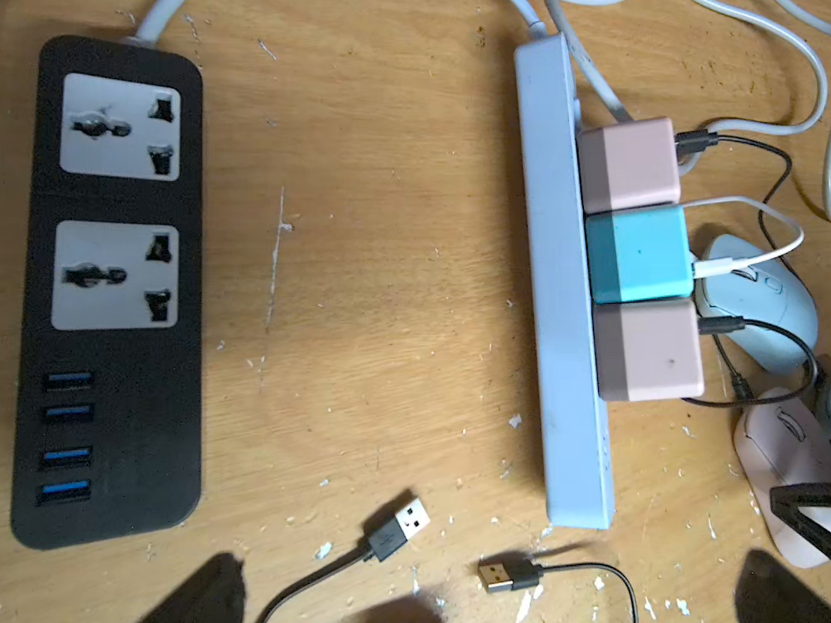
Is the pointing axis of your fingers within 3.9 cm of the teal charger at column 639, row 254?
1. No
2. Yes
1
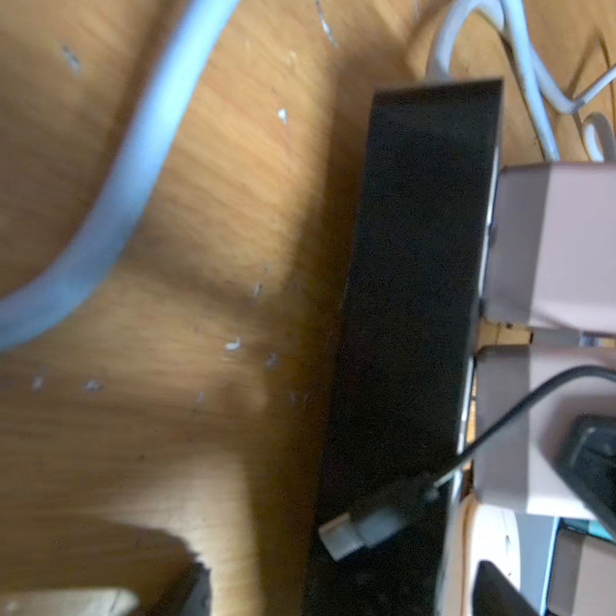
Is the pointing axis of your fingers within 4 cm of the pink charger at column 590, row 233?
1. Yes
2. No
2
